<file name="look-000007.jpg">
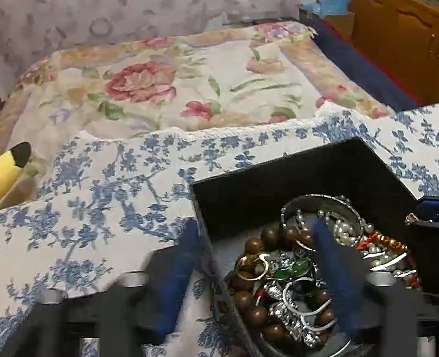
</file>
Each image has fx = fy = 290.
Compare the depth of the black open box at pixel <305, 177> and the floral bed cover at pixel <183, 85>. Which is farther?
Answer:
the floral bed cover
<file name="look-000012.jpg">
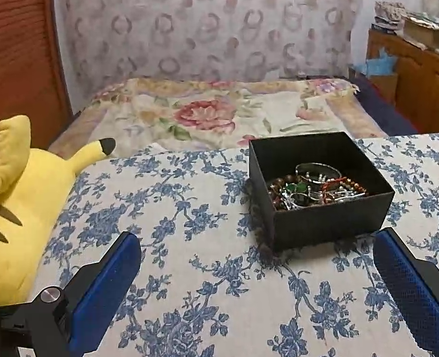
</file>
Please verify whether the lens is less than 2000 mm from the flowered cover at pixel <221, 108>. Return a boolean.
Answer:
true
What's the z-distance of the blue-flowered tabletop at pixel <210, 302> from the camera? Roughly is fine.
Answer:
~241 mm
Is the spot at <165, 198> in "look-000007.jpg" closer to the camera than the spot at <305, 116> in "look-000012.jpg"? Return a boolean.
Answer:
true
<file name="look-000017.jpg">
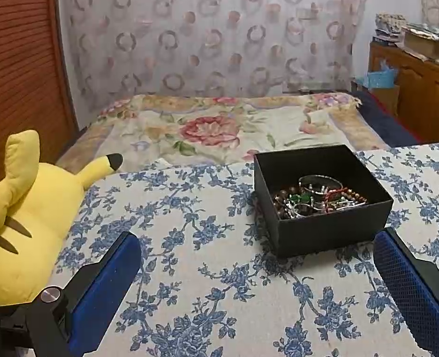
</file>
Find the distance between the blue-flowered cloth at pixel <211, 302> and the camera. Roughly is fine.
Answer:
~257 mm
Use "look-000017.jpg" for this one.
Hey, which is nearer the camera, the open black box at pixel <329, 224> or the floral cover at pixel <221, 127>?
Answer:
the open black box
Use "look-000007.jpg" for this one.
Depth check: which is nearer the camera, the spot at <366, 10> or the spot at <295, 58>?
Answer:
the spot at <295, 58>
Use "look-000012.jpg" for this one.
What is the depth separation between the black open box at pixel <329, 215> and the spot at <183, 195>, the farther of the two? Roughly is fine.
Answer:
~104 mm
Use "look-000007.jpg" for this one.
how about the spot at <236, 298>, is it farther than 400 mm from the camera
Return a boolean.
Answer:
false
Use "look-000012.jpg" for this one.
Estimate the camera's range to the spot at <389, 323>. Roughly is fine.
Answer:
~198 mm
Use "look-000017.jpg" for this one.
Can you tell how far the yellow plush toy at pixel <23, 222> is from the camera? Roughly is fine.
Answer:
~491 mm
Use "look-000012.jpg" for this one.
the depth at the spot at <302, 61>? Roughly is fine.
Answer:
~2053 mm
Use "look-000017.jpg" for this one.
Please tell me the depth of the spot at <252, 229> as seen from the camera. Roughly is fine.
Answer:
~333 mm
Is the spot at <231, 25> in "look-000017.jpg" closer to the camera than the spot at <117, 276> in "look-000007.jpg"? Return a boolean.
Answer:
false
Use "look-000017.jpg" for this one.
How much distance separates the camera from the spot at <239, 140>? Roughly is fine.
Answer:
~1116 mm
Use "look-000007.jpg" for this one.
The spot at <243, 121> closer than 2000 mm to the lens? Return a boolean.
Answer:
true
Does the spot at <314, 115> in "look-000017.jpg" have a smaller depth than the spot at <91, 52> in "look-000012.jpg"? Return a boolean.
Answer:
true
